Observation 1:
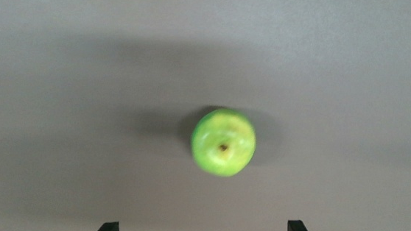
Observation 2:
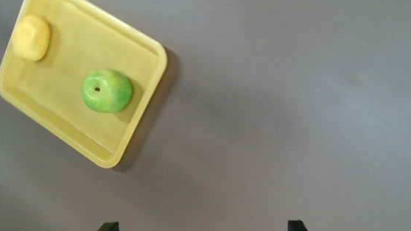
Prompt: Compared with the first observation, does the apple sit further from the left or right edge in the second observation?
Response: Right

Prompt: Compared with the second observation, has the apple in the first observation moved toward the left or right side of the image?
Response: Right

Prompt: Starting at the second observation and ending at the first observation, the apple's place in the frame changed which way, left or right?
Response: Right

